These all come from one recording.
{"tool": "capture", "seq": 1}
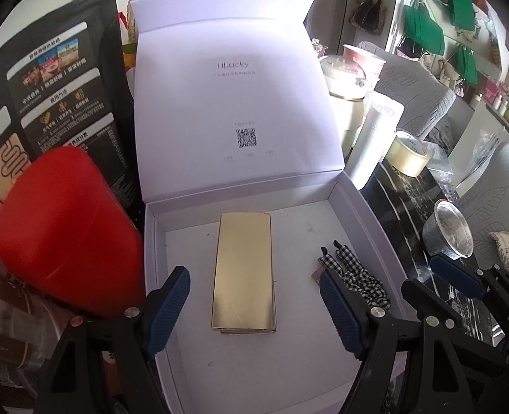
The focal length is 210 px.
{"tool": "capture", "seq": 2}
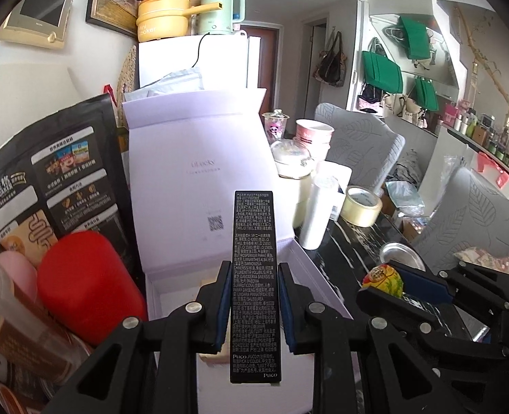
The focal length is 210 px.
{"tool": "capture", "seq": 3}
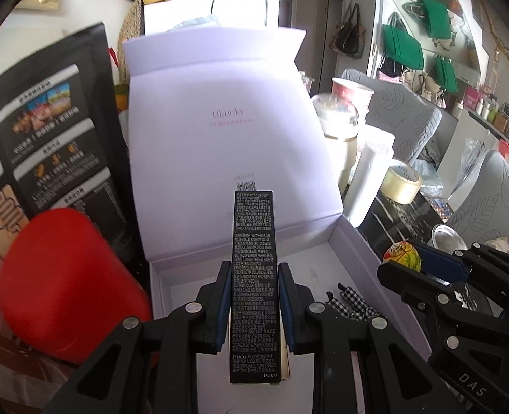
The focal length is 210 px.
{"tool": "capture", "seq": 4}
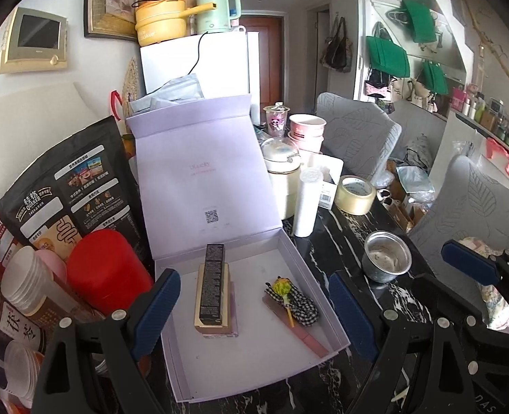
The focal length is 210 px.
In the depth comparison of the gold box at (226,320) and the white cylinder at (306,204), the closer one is the gold box.
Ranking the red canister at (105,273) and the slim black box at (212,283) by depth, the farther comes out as the slim black box.
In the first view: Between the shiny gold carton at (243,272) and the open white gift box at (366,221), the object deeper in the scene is the open white gift box.
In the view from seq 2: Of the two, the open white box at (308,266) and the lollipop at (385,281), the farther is the open white box.
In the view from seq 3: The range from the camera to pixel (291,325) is seven centimetres.
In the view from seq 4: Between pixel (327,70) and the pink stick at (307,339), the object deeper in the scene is pixel (327,70).
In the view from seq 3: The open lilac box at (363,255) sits twenty-one centimetres from the camera.
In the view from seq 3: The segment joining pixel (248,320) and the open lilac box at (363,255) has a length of seventeen centimetres.
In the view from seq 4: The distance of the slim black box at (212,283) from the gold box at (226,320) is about five centimetres.
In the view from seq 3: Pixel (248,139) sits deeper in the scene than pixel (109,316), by twelve centimetres.
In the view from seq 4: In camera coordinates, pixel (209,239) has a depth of thirty-three centimetres.
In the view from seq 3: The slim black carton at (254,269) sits eleven centimetres from the camera.
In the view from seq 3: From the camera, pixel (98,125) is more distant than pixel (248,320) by four centimetres.
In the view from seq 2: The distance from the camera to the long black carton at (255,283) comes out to eleven centimetres.
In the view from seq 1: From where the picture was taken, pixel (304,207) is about twenty-six centimetres away.
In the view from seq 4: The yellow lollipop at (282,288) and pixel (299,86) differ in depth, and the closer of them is the yellow lollipop at (282,288).
